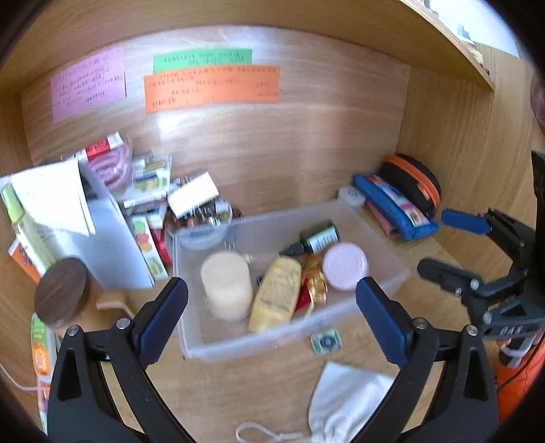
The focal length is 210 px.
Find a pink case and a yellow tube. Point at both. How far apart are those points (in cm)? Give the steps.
Pink case: pixel (345, 266), depth ~ 25.3 cm
Yellow tube: pixel (276, 298), depth ~ 23.0 cm
Offset across the image ~ 9.4 cm
Depth offset = 25.3 - 23.0 = 2.3 cm
Distance = sqrt(offset across the image**2 + depth offset**2) = sqrt(9.4**2 + 2.3**2) = 9.7 cm
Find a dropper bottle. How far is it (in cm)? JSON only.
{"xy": [315, 239], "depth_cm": 29.8}
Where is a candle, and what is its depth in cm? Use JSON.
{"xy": [227, 285], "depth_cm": 20.4}
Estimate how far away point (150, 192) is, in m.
0.215
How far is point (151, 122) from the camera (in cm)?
25.0
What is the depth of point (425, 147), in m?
0.348
